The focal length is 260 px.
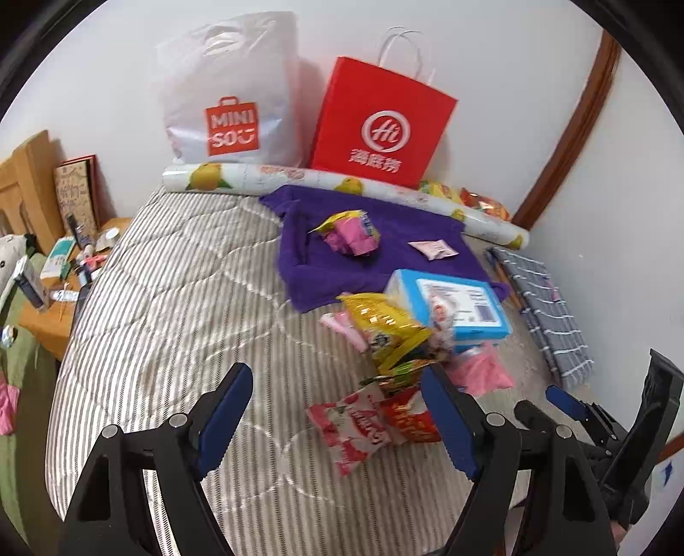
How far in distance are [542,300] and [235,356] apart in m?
0.588

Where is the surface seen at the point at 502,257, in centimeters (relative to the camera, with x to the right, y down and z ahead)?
(34.4, -8.3, 47.0)

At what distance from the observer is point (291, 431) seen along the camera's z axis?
0.671ft

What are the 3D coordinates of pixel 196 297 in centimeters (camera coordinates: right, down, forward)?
(-15.8, 0.0, 26.4)

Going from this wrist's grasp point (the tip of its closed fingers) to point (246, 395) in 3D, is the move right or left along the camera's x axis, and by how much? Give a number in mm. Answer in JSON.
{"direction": "left", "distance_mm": 39}

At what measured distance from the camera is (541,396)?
0.302 m

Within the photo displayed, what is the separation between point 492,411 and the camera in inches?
10.50

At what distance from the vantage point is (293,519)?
15.3 centimetres

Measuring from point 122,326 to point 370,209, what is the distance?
41.9 centimetres

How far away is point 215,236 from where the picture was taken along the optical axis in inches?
13.09

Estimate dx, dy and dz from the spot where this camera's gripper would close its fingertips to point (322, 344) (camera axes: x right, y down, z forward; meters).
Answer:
(-0.016, 0.015, 0.142)

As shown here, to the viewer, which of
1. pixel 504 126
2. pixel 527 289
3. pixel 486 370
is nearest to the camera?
pixel 486 370

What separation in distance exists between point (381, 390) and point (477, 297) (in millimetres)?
179

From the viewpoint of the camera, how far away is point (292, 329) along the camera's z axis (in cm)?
27.4

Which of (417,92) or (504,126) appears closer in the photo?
(417,92)

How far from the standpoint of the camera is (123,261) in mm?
259

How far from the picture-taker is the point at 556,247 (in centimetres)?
58.8

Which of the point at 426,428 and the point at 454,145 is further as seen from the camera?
the point at 454,145

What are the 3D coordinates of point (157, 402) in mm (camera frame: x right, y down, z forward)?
(-160, 93, 179)

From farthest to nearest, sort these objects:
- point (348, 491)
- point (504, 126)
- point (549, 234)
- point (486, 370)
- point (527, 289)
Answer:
point (549, 234) > point (504, 126) > point (527, 289) > point (486, 370) > point (348, 491)

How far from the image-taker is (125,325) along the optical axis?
212 mm

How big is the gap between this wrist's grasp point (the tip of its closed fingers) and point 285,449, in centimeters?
12.0

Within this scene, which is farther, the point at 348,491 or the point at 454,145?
the point at 454,145

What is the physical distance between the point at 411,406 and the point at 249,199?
396 mm

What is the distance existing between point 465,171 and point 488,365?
57.9cm

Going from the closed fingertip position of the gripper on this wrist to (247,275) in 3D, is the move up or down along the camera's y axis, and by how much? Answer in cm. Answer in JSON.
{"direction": "up", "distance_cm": 6.1}

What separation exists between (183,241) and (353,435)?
0.317 m
